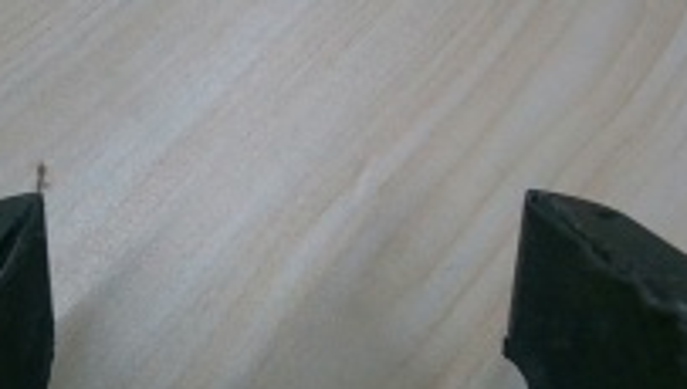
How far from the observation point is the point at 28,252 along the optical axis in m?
0.081

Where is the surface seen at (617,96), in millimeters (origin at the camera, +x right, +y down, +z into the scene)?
(54, -20, 157)

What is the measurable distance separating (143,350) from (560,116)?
9.2 centimetres

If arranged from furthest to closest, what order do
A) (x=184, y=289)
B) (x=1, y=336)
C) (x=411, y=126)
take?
(x=411, y=126) > (x=184, y=289) > (x=1, y=336)

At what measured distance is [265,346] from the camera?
0.119 meters

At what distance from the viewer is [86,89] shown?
5.13 inches

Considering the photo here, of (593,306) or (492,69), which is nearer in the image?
(593,306)

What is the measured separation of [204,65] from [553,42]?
7.2 centimetres

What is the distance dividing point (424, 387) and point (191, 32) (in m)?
0.078

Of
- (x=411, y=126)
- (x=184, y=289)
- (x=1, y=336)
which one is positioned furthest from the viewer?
(x=411, y=126)

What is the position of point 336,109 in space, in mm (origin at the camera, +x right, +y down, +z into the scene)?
(-2, -16, 141)

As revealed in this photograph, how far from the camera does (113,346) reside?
0.370ft

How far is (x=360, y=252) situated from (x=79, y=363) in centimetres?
5.1

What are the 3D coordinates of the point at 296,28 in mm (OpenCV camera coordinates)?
(-10, -33, 147)

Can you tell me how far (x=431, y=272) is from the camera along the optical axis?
131mm

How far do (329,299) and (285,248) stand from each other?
11 millimetres

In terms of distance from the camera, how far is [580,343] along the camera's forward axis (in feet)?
0.289

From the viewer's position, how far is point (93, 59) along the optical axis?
0.438ft

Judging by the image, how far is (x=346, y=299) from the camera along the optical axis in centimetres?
12.5

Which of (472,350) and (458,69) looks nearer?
(472,350)

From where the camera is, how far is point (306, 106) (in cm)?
14.0

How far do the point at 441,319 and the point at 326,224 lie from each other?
0.025 meters

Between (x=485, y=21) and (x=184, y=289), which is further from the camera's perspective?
(x=485, y=21)
